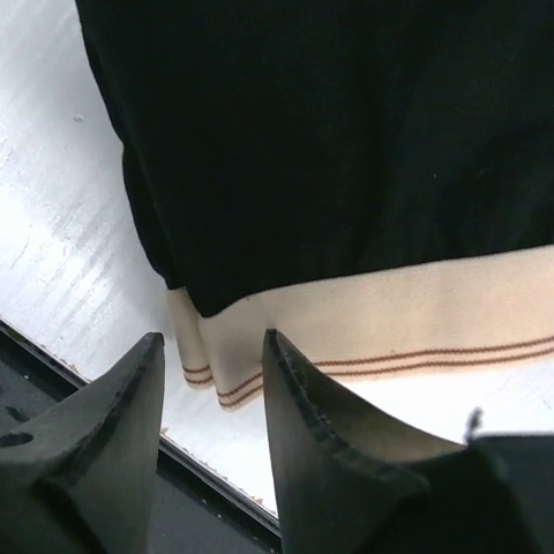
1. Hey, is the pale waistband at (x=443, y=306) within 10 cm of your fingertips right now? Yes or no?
yes
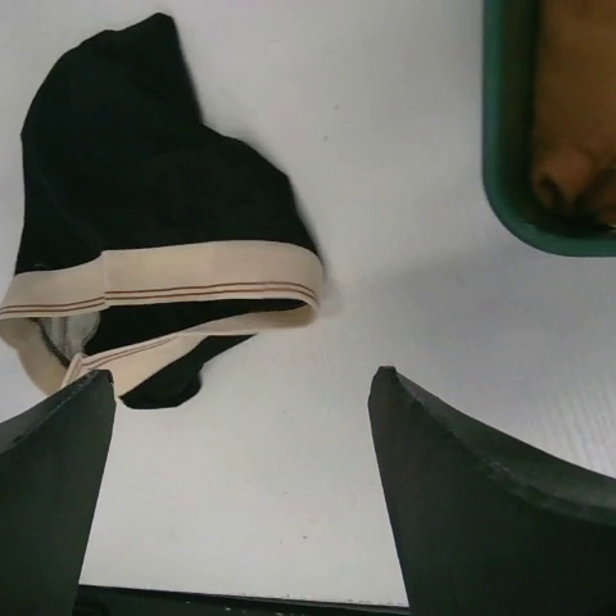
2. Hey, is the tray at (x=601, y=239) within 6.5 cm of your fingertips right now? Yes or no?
no
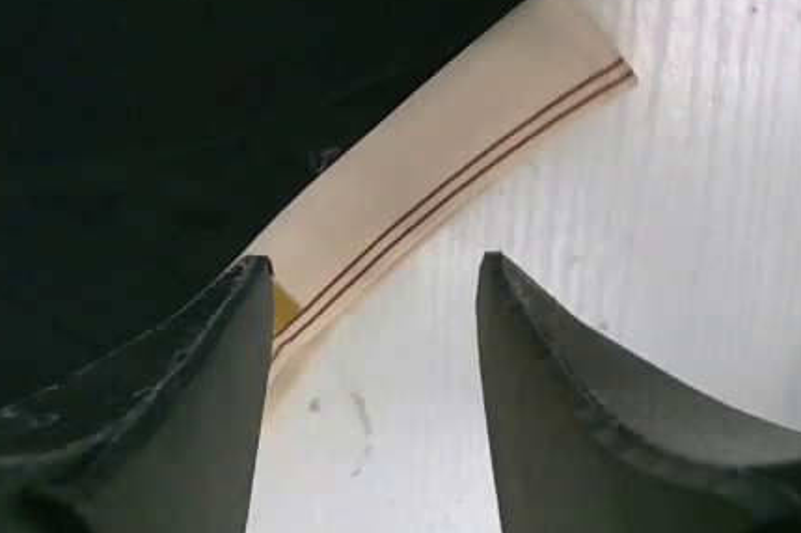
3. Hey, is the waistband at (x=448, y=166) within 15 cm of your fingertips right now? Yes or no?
yes
